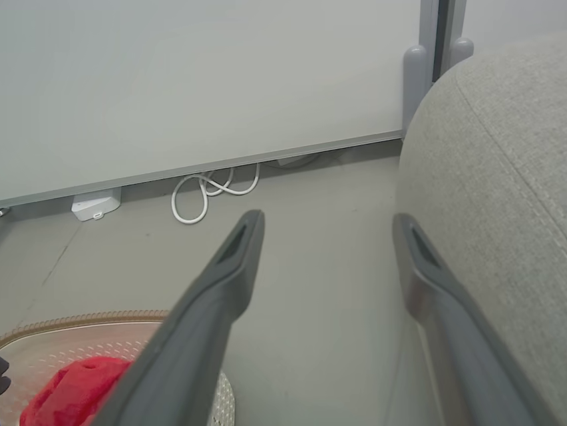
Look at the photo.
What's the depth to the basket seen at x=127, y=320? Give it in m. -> 0.383 m
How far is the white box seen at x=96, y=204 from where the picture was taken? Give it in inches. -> 30.2 in
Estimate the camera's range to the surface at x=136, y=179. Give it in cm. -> 72.2 cm
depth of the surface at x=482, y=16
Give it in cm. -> 46.9 cm
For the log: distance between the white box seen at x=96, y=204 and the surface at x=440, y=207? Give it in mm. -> 754 mm
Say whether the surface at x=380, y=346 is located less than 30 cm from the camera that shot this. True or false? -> false
